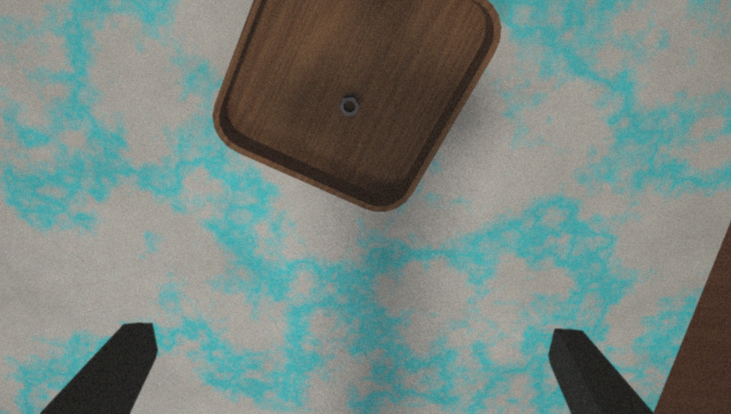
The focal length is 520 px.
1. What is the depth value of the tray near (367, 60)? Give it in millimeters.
273
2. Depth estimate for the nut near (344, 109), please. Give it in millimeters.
281
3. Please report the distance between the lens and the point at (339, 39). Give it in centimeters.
26.8
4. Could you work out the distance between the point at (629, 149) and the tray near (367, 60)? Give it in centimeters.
15.8
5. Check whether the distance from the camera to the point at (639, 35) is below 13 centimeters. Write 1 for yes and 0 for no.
0
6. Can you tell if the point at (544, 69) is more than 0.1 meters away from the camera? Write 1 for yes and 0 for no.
1
